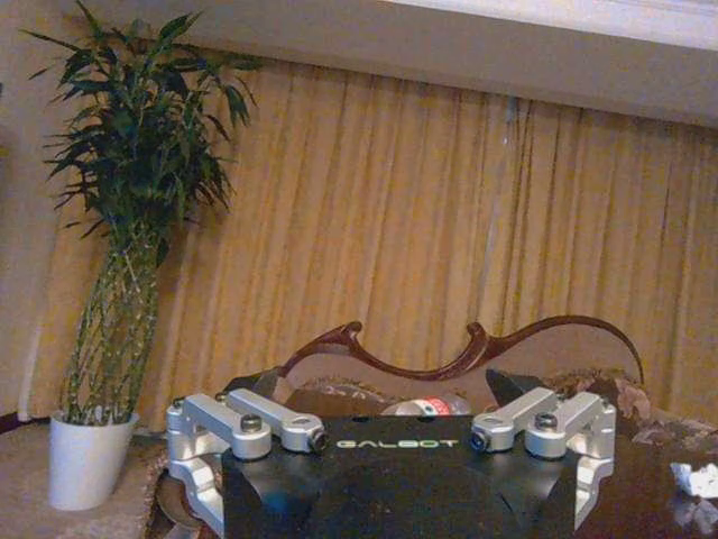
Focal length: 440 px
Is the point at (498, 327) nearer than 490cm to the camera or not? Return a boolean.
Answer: true
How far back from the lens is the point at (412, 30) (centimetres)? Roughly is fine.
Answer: The camera is separated from the point at (412, 30) by 204cm.
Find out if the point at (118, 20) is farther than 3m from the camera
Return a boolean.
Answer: false
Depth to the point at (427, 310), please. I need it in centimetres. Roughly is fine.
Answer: The camera is separated from the point at (427, 310) by 258cm.
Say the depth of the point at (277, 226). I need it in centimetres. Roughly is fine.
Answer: Measured from the camera, the point at (277, 226) is 258cm away.
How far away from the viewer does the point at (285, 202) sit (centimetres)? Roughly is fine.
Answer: Looking through the camera, the point at (285, 202) is about 259cm away.
